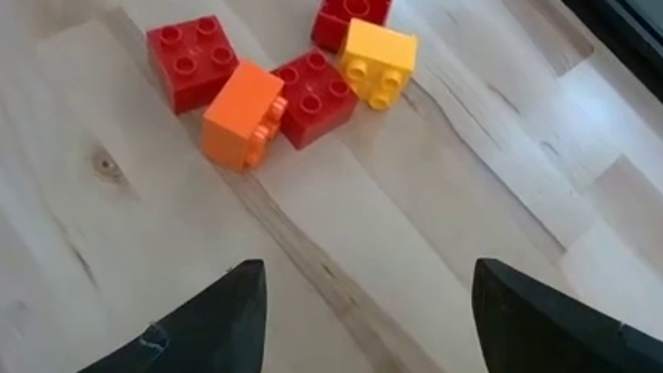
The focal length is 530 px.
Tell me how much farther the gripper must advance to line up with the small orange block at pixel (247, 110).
10.6 cm
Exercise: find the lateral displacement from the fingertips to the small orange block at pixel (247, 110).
4.4 cm left
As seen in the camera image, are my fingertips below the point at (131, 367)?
no
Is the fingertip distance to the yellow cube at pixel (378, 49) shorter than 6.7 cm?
no
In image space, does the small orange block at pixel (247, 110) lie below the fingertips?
no
